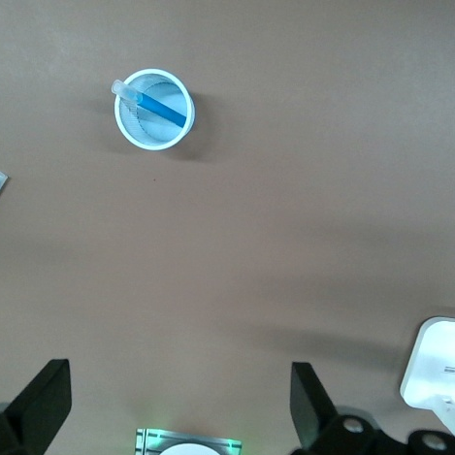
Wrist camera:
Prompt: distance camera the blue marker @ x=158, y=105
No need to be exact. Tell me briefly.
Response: Roughly 18 inches.

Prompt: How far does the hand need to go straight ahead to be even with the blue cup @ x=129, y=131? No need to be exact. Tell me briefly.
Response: 12 inches from the fingertips.

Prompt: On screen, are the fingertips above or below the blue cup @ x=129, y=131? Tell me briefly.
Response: In the picture, the fingertips are below the blue cup @ x=129, y=131.

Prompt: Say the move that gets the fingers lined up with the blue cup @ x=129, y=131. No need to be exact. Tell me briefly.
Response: 3 inches left and 6 inches up, roughly.

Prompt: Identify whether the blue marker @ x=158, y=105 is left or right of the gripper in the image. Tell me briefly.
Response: Pretty sure it's left.

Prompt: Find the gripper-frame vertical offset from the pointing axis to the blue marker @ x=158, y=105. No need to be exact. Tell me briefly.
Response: Approximately 7 inches up.

